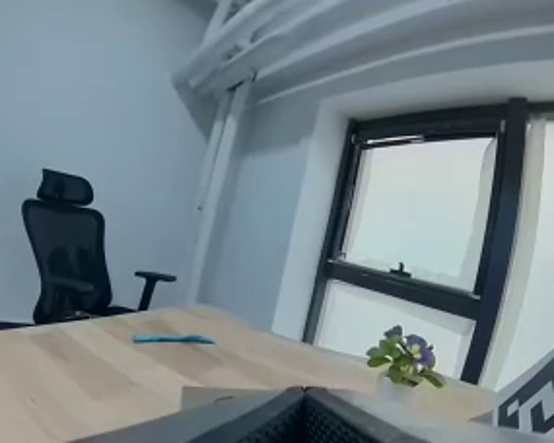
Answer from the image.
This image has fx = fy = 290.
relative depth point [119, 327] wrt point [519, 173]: -35 cm
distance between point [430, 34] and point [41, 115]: 219 cm
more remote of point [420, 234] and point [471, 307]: point [420, 234]
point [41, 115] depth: 156 cm
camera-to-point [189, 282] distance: 184 cm
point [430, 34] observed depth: 108 cm
